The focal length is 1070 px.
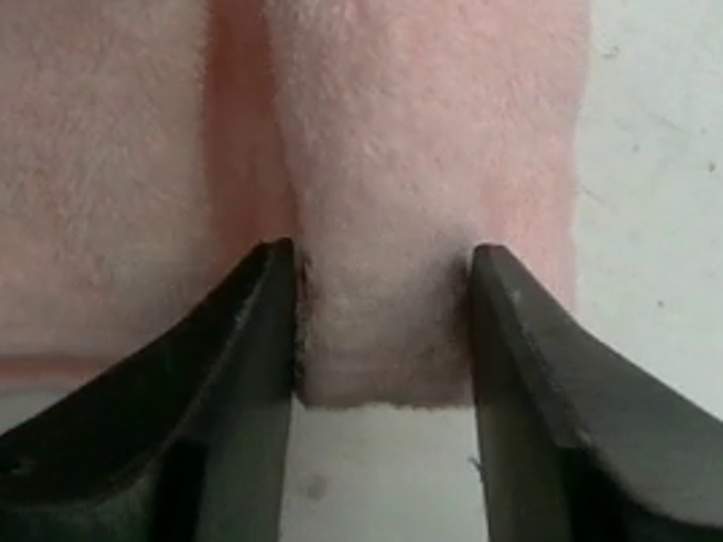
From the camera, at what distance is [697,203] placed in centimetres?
21.0

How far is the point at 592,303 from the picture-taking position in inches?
7.99

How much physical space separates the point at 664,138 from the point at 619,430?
134mm

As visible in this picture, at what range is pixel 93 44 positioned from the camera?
15.8 centimetres

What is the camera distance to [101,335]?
16.2 centimetres

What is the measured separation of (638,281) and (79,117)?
4.34 inches

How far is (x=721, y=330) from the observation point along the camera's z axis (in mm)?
214

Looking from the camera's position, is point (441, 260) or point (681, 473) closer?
point (681, 473)

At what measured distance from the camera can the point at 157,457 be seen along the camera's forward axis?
0.077 metres

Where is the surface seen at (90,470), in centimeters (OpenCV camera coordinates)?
(-1.9, 1.4, 7.6)

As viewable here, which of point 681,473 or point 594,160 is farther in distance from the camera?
point 594,160

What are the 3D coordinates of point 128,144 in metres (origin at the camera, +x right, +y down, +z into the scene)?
(-0.035, -0.019, 0.160)

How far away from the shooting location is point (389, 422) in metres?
0.190

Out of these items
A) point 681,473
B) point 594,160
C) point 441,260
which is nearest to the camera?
point 681,473

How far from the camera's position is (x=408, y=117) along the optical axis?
0.474 feet

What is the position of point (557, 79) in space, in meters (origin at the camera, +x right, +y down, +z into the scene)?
(0.030, -0.029, 0.160)

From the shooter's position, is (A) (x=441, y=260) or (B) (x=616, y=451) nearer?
(B) (x=616, y=451)

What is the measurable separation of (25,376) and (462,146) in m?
0.075

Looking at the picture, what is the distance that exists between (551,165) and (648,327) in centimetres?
5.9

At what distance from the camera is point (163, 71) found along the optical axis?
15.9 centimetres

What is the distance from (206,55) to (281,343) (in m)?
0.068

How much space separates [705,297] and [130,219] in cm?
11.6

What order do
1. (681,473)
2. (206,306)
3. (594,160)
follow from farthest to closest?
(594,160) > (206,306) > (681,473)
